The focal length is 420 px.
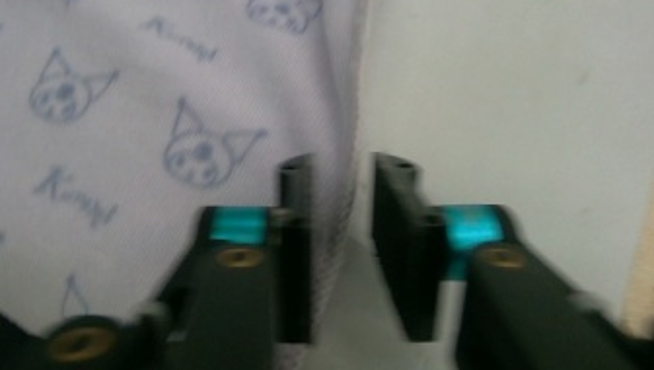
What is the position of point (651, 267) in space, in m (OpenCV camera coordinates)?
(0.085, 0.022, 0.118)

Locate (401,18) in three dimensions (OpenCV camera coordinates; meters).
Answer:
(0.026, -0.057, 0.146)

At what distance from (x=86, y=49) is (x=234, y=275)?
4.27 inches

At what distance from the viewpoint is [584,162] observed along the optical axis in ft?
0.410

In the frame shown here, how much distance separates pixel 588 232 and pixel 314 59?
9.0 cm

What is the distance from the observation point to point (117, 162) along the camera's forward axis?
0.111m

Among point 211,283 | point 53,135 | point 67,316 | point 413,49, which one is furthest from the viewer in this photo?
point 413,49

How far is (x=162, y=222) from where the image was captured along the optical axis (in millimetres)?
102

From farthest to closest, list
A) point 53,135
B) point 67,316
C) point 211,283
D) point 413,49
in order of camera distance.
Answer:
point 413,49 > point 53,135 > point 67,316 > point 211,283

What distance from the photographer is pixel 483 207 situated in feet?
0.261

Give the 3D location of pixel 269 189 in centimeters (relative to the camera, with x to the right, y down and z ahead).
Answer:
(-1.5, 0.1, 10.6)

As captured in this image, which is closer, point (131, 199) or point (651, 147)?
point (131, 199)

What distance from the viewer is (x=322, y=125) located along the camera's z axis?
11.5 centimetres

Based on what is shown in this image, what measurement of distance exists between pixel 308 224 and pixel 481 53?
9.7 cm

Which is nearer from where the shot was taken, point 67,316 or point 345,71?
point 67,316

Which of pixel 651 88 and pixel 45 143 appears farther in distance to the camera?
pixel 651 88

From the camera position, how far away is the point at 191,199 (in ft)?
0.346

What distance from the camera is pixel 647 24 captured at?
0.472ft

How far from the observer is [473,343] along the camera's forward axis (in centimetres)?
6.7

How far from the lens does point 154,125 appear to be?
116 mm

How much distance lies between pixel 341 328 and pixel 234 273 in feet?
0.171

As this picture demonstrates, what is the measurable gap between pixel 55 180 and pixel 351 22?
0.098 m
